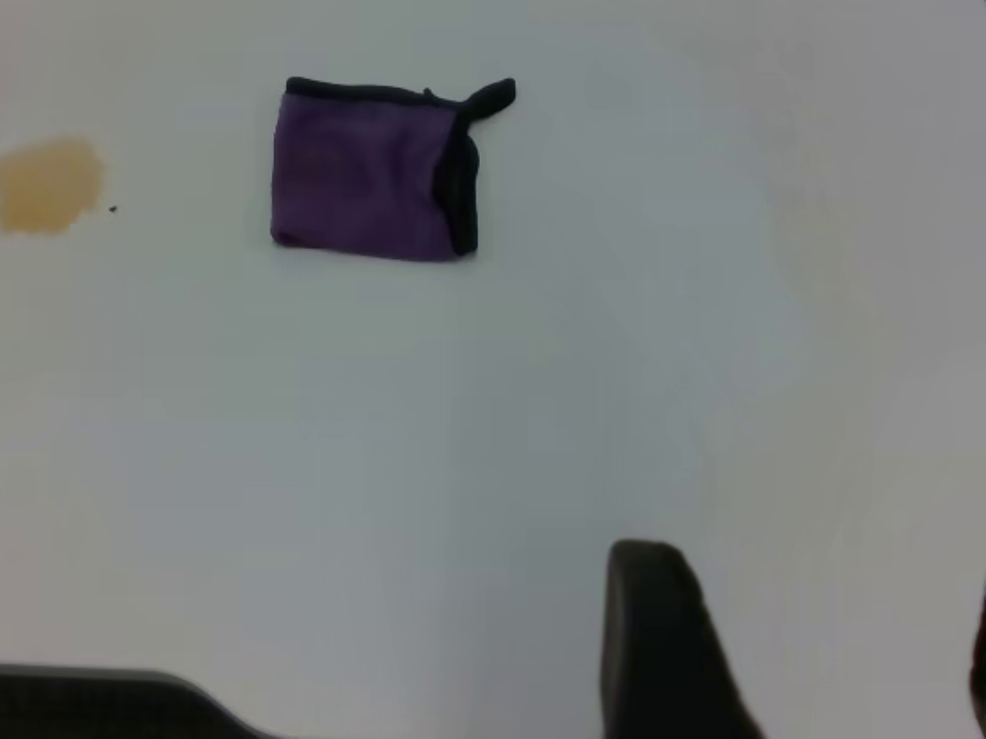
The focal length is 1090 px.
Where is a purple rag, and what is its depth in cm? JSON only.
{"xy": [374, 161], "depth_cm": 60.6}
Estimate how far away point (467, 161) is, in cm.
61.3
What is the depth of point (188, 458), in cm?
52.3
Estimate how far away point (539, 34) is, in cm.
67.0
